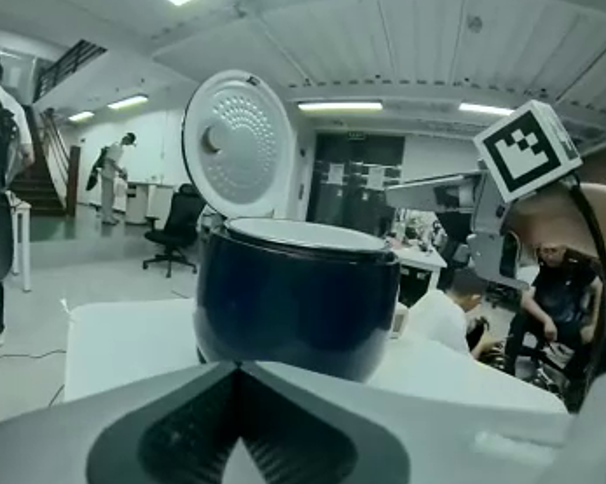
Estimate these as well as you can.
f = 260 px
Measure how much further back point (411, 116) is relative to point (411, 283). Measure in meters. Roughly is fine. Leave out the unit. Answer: 1.6
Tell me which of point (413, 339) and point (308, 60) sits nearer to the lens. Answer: point (413, 339)
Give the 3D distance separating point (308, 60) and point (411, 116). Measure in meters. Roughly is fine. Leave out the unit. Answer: 1.9
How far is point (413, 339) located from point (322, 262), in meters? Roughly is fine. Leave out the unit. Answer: 0.4
